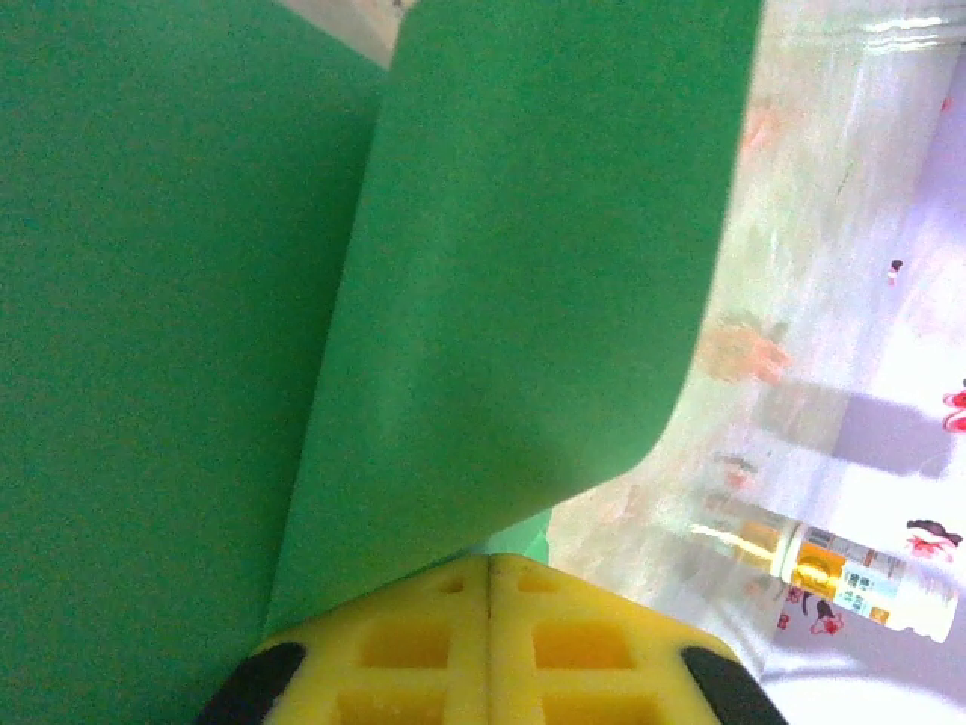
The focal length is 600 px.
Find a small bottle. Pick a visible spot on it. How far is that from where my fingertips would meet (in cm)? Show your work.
Where the fingertips would meet: at (489, 547), depth ≈ 9.5 cm
Small bottle: at (880, 588), depth ≈ 42.9 cm
Forward = object depth - fingertip depth = 42.9 - 9.5 = 33.4 cm
Right of the fingertips ≈ 29.0 cm
Down from the fingertips ≈ 13.6 cm
Distance = sqrt(forward^2 + right^2 + down^2) = sqrt(33.4^2 + 29.0^2 + 13.6^2) = 46.3 cm
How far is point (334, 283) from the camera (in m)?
0.06
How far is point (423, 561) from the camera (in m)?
0.08
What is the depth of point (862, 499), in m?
0.60
